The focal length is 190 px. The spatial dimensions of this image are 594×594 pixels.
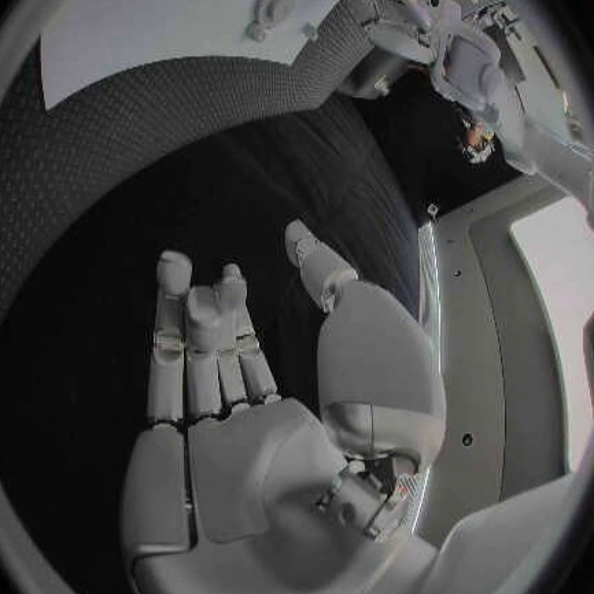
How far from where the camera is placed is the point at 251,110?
325 mm

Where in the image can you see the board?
(151, 29)

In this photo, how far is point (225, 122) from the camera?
29.0 cm

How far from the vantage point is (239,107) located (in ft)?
0.927

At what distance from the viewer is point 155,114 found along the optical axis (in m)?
0.143

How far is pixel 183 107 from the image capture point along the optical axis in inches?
6.83

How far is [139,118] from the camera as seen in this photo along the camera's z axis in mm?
125
